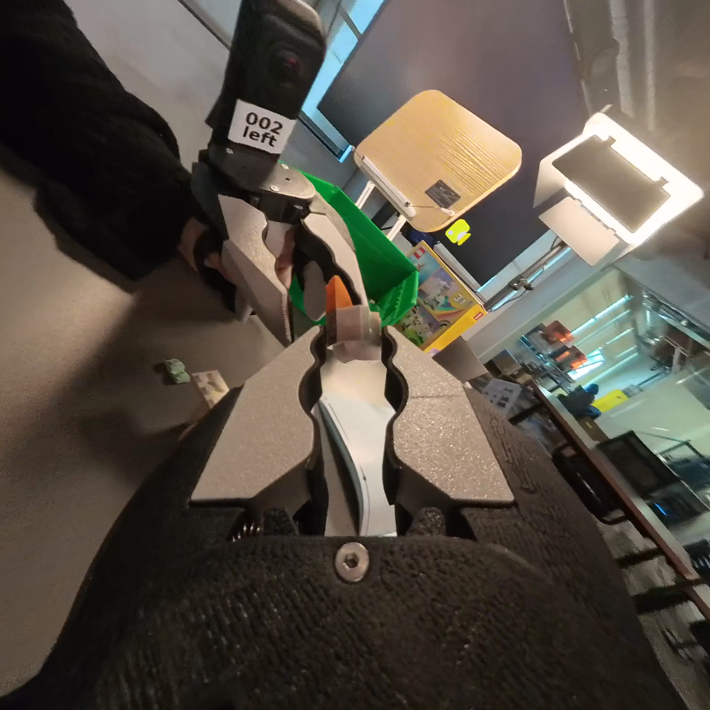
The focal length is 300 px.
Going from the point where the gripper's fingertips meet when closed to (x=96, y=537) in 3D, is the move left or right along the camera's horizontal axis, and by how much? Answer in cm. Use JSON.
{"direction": "left", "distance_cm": 10.1}

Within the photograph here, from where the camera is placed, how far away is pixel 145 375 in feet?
0.571

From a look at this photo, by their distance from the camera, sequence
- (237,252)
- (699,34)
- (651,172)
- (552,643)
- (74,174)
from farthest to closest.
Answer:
(699,34) > (651,172) > (74,174) > (237,252) > (552,643)

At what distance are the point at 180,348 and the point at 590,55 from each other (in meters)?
2.131

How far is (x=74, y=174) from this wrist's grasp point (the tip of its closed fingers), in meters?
0.245

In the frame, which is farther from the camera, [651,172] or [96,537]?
[651,172]

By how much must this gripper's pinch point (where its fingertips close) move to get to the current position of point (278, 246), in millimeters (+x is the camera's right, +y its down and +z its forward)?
(-57, -67, 68)

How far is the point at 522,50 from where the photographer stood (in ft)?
4.255

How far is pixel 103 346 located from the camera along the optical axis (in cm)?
16.7

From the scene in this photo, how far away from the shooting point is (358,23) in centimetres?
216.4

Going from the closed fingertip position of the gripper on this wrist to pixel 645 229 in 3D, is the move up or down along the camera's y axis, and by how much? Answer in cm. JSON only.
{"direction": "up", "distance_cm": 18.8}

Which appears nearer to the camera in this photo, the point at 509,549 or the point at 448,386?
the point at 509,549

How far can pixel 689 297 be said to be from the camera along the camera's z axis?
3792 millimetres

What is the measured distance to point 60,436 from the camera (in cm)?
12.9

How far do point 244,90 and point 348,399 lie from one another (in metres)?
0.243

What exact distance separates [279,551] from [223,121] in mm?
246

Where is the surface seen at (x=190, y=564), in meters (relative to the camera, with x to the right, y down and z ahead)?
(-0.028, 0.036, 0.051)

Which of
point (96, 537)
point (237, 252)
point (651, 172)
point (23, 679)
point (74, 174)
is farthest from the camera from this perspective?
point (651, 172)

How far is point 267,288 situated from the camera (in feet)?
0.490

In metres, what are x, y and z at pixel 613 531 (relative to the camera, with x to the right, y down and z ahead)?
(3.453, 2.355, 3.982)

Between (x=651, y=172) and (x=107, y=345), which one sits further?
(x=651, y=172)

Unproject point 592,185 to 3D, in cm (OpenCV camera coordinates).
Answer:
(38.6, -27.5, 48.4)

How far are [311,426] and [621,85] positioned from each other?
3966mm

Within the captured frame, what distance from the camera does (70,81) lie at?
212mm

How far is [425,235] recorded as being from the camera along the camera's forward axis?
1.803 metres

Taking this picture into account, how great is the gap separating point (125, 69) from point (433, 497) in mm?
768

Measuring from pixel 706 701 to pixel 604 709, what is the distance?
460.4 cm
